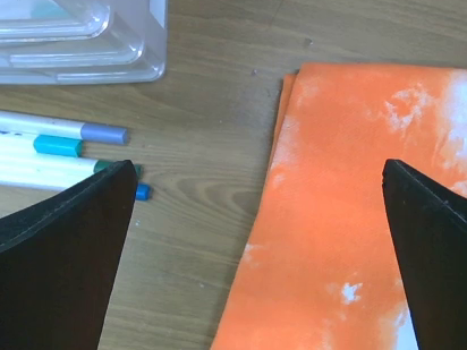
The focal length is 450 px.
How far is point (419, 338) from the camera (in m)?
0.113
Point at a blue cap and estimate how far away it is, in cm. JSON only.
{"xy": [47, 144], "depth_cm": 31.4}
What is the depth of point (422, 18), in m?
0.349
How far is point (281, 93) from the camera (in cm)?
33.7
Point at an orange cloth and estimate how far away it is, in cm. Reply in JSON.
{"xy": [315, 310], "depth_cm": 30.5}
